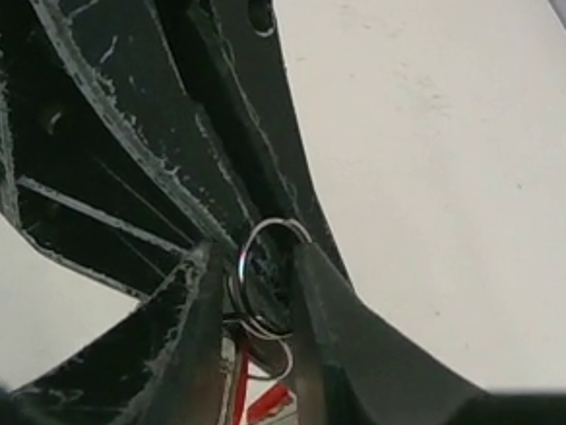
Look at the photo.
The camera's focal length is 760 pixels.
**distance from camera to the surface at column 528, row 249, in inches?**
22.5 inches

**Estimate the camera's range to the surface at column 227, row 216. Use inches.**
5.6 inches

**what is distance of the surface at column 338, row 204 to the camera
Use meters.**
0.515 meters

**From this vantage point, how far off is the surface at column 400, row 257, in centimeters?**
51.2 centimeters

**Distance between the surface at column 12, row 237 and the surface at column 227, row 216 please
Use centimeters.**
29.0 centimeters

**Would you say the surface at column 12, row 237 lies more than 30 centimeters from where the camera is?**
yes

